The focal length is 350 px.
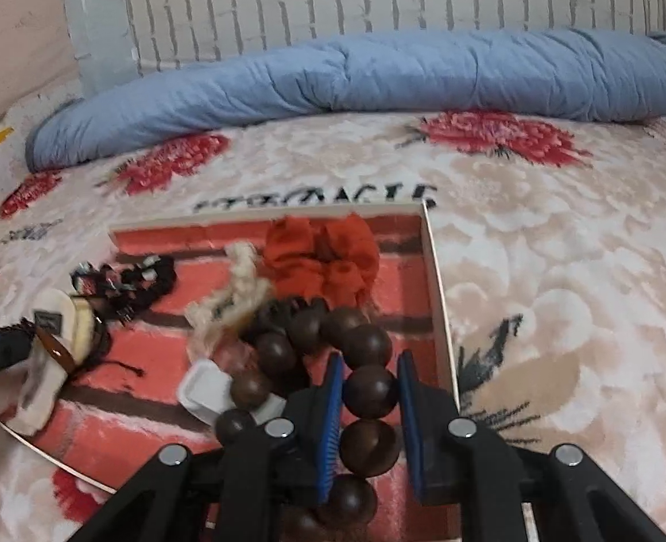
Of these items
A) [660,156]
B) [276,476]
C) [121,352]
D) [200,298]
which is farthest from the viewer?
[660,156]

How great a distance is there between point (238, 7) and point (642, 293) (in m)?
1.19

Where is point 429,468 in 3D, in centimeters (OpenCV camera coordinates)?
(2.0, 4.3, 6.6)

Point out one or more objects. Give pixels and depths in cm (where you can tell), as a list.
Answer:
- brown wooden bead bracelet (370, 391)
- orange scrunchie (326, 253): 23.3 cm

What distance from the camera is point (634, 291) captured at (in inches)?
7.46

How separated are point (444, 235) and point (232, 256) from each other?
170 millimetres

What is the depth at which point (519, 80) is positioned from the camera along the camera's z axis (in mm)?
509

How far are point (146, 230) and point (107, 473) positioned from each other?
0.24 meters

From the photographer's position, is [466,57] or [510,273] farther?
[466,57]

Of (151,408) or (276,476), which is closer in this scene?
(276,476)

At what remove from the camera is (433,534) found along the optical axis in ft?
0.38

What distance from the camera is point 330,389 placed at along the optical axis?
0.311ft

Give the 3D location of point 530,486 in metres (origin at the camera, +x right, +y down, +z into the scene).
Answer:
(0.041, 0.047, 0.057)

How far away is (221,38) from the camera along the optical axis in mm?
915

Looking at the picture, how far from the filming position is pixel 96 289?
8.78 inches

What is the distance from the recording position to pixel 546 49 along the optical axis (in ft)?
1.67

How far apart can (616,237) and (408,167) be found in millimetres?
238

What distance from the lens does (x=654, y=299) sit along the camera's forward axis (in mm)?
180
